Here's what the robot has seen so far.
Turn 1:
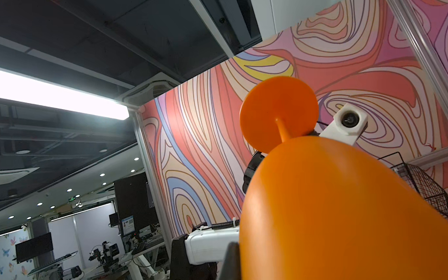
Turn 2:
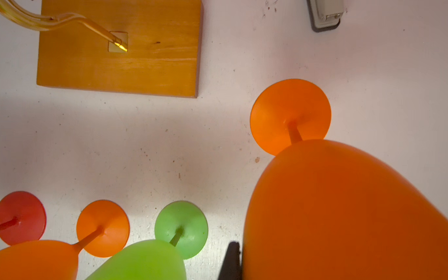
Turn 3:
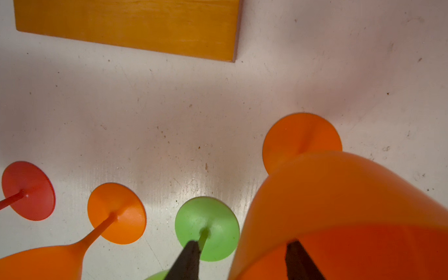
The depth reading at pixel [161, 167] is 247mm.
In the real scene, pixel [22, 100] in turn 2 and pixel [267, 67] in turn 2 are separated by 350mm, point to point.
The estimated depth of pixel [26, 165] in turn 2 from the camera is 334mm.
